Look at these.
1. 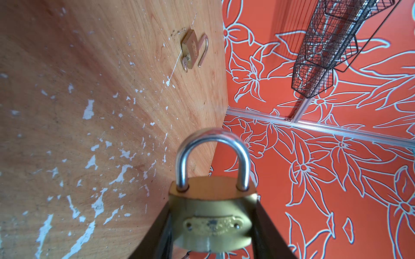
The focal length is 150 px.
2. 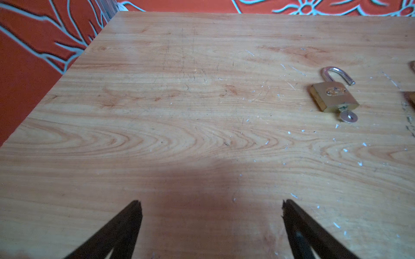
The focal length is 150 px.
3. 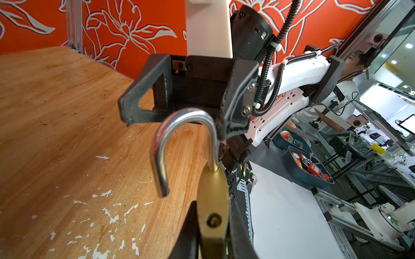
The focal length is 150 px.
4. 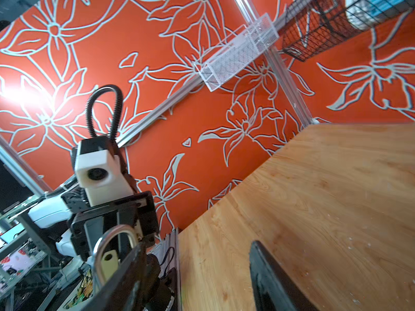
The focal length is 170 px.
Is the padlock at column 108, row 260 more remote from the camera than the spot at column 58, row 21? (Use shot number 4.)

no

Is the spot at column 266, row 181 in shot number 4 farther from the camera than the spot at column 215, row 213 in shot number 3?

yes

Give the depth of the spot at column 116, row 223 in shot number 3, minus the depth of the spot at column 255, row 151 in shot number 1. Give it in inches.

-20.5

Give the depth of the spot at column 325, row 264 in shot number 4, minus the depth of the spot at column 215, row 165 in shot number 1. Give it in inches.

-19.0

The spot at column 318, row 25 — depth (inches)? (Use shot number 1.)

17.7

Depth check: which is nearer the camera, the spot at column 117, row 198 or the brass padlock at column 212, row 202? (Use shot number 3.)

brass padlock at column 212, row 202

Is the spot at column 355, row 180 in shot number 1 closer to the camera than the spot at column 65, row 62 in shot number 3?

no

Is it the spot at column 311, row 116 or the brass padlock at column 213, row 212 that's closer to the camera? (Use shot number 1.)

brass padlock at column 213, row 212

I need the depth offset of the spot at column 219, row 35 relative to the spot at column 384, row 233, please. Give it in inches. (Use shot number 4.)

14.8

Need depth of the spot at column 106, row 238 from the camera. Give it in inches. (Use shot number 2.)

2.6

